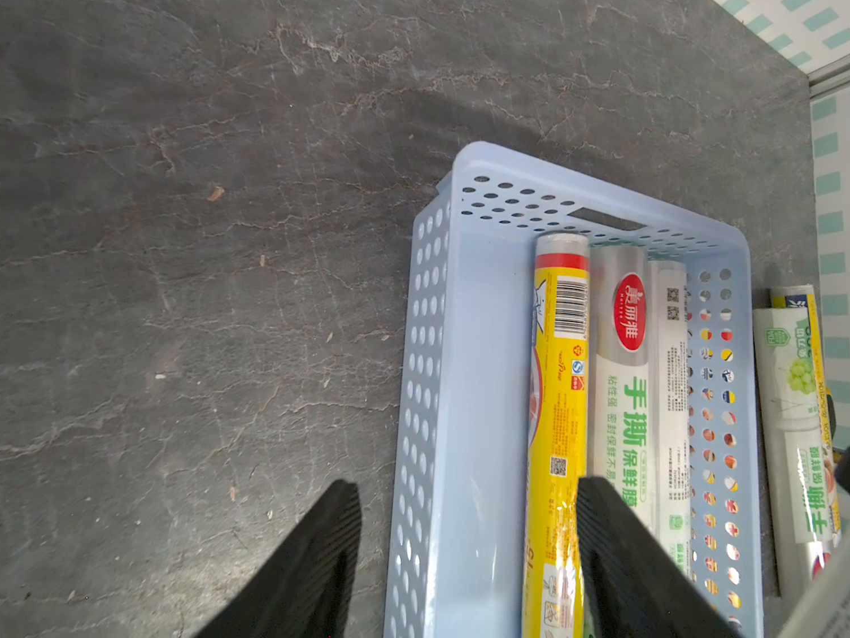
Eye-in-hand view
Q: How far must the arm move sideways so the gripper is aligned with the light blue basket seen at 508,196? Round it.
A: Right 0.03 m.
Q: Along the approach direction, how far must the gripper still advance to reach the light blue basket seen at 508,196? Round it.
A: 0.15 m.
